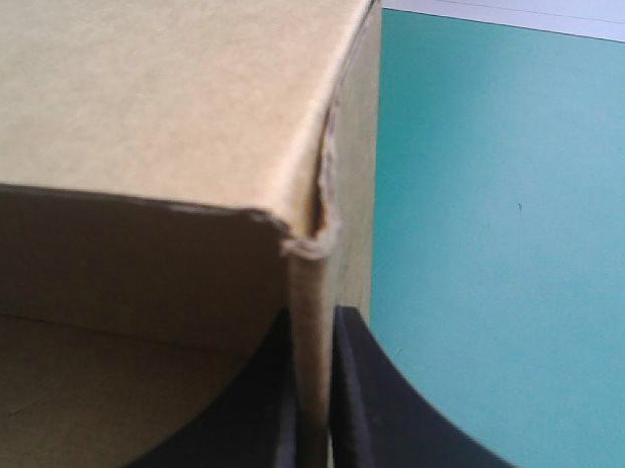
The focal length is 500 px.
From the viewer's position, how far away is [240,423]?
0.07m

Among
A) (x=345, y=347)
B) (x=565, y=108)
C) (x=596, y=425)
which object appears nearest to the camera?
(x=345, y=347)

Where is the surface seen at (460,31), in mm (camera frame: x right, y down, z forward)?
(129, -176, 429)

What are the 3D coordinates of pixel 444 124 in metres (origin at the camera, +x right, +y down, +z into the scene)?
(0.095, -0.078, 0.356)

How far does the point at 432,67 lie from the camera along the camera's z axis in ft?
1.31

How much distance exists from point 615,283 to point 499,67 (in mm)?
201

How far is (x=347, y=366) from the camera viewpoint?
9.2cm

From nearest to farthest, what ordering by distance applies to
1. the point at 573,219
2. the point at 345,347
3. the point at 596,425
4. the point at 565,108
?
1. the point at 345,347
2. the point at 596,425
3. the point at 573,219
4. the point at 565,108

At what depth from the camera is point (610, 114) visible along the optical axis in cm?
34.5

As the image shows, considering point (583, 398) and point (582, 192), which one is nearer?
point (583, 398)

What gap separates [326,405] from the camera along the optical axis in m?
0.10

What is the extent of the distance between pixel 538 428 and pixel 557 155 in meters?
0.18

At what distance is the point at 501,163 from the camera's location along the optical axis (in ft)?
1.07

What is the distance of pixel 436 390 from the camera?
24.0 centimetres

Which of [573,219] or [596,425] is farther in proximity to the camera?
[573,219]

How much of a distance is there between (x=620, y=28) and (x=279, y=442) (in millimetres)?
470

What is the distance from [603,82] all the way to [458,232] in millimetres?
184

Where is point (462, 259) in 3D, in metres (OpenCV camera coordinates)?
(0.085, 0.014, 0.284)

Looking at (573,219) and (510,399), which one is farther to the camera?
(573,219)

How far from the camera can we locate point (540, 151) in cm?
33.0

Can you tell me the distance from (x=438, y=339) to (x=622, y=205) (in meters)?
0.14

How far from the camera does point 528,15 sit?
0.43 meters
